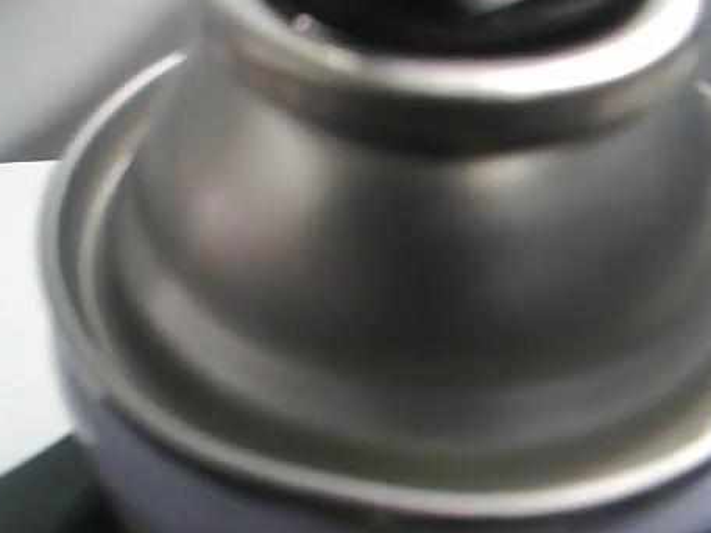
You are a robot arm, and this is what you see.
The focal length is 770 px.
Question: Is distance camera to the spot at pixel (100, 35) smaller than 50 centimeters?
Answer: No

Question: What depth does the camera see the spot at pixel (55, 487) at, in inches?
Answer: Depth: 3.2 inches.

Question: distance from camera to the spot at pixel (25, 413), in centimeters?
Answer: About 36.3 centimeters from the camera.

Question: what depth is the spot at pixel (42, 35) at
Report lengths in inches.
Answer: The depth is 27.7 inches.

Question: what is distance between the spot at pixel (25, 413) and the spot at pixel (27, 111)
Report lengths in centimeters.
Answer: Around 48.0 centimeters.

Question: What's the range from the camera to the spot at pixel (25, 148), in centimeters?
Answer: Roughly 78.5 centimeters.

